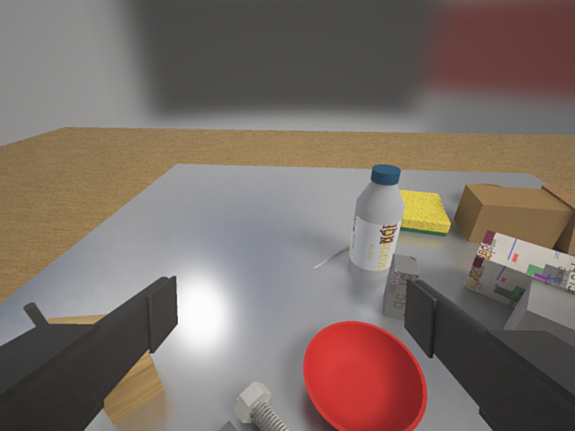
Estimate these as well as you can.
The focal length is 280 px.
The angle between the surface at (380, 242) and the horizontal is 90°.
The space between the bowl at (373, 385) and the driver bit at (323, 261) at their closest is 4.4 in.
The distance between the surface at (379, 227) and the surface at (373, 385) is 6.1 in.
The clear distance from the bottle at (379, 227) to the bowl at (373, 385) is 3.6 in.
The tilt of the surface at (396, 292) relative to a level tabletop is 90°.
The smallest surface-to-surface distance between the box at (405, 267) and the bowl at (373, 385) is 1.6 in.
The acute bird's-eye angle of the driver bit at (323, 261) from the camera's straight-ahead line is 50°.
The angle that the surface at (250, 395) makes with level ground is 0°.
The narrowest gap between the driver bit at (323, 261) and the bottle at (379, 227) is 0.6 in.
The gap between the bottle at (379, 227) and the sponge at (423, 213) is 3.3 in.
